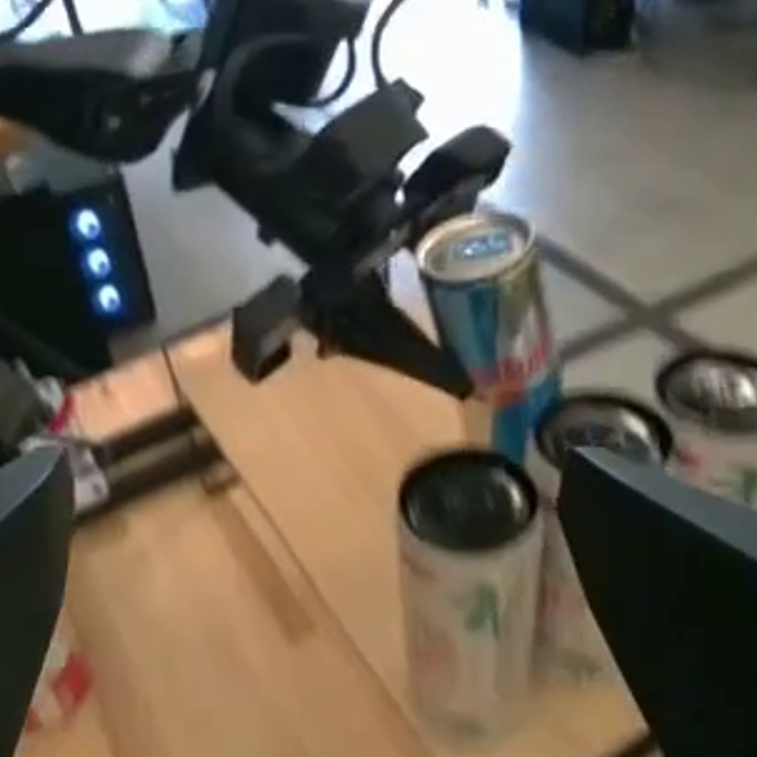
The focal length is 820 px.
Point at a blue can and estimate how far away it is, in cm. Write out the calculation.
Position in the image: (478, 258)
Edges: (450, 349), (549, 325)
Size in pixels = sqrt((549 - 450)**2 + (349 - 325)**2) = 102 px
True size ~ 4.5 cm
Depth = focal length * true size / size in pixels = 820 * 4.5 / 102 = 36.2 cm
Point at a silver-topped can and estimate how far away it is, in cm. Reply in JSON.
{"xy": [605, 420], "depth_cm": 33.7}
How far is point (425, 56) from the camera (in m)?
3.86
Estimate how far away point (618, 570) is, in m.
0.09
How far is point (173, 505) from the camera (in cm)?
74.3
